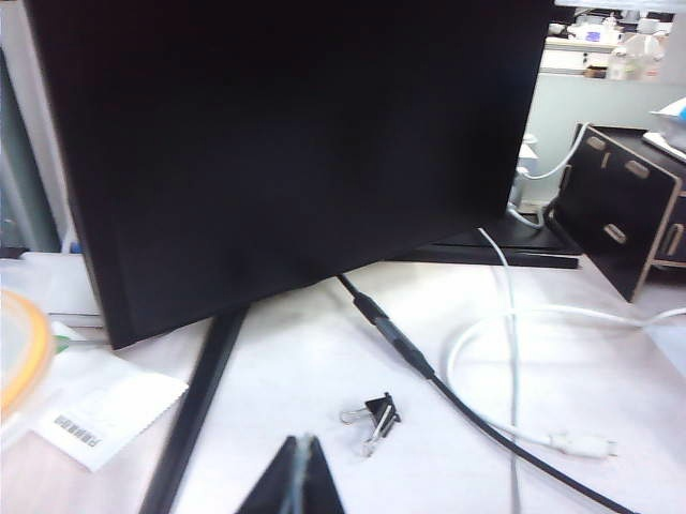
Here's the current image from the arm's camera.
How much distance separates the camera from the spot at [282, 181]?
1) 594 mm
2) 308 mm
2
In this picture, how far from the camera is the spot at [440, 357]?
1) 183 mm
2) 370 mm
2
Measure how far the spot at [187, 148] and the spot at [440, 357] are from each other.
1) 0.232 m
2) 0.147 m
1
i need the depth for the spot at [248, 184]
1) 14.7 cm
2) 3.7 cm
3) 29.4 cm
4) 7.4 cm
3
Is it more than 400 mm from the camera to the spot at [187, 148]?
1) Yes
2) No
2
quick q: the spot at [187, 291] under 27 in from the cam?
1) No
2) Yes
2
